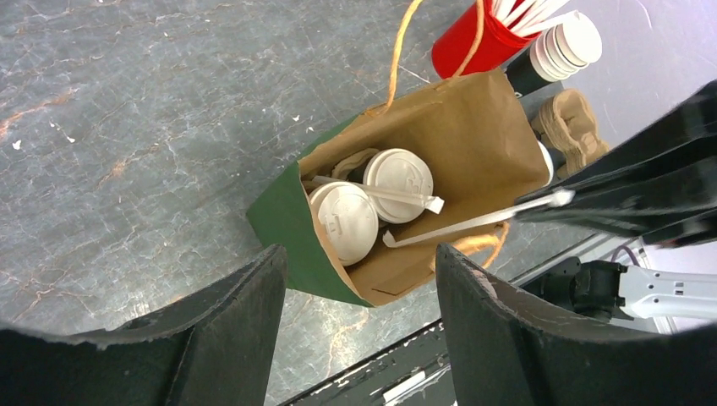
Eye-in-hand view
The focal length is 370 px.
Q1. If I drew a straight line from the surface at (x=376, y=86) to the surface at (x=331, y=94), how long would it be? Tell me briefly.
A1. The surface at (x=376, y=86) and the surface at (x=331, y=94) sit about 3 inches from each other.

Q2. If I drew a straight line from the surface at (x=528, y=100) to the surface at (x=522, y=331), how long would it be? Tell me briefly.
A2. The surface at (x=528, y=100) and the surface at (x=522, y=331) sit about 30 inches from each other.

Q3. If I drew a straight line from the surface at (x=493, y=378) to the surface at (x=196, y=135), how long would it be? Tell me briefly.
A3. The surface at (x=493, y=378) and the surface at (x=196, y=135) sit about 19 inches from each other.

